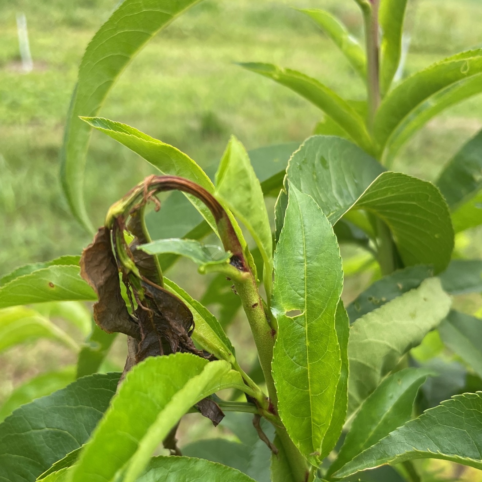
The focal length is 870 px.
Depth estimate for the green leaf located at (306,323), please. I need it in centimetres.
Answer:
30.2
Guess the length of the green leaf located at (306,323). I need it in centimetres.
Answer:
9.3
